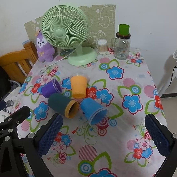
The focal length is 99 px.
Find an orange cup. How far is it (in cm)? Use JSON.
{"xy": [78, 86], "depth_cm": 35.4}
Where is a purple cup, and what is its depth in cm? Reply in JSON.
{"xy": [51, 89], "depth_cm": 34.8}
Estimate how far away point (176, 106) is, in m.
1.071
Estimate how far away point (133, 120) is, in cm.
31.9
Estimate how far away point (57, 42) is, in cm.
36.0
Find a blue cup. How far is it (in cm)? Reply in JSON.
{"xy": [94, 110], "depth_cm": 27.5}
